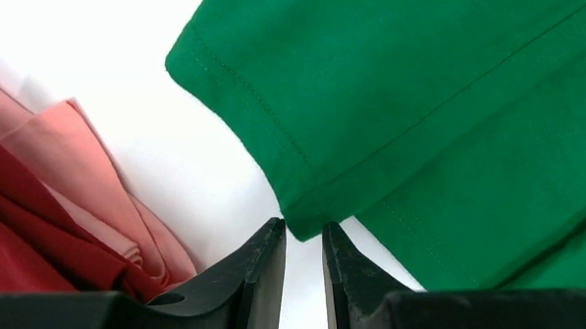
**State whether the fingertips appear to the right or left of the green cloth at (430,91) in the image.
A: right
B: left**
B

**The green cloth at (430,91) stays where it is. Does the red cloth at (33,214) need to be moved left or right to reach it?
A: right
B: left**
A

**Relative to the photo, should the green cloth at (430,91) be pushed down or up so it arrives at the red cloth at (33,214)?
A: down
B: up**
A

